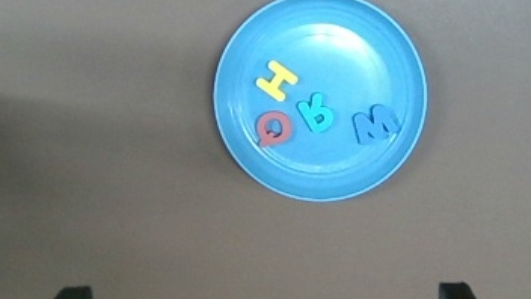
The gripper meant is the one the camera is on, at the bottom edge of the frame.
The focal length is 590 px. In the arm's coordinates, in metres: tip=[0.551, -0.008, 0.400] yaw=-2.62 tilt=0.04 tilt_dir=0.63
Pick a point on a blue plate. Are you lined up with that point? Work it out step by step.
Blue plate: at (322, 83)
Where the gripper would land: (308, 91)
Offset right in the image: about 0.013 m
Offset up in the image: about 0.007 m
Image right, in the arm's axes = (cos(yaw), sin(yaw)) = (cos(-2.62), sin(-2.62)) = (-0.867, -0.498)
Image up, in the arm's axes = (-sin(yaw), cos(yaw)) = (0.498, -0.867)
Move = offset right * image right + offset up * image up = 0.013 * (-0.867, -0.498) + 0.007 * (0.498, -0.867) = (-0.008, -0.013) m
New position = tip + move = (0.551, -0.008) + (-0.008, -0.013) = (0.543, -0.021) m
Length of the move = sqrt((-0.008)^2 + (-0.013)^2) = 0.015 m
Lined up (within 0.02 m)? 0.015 < 0.02, so yes
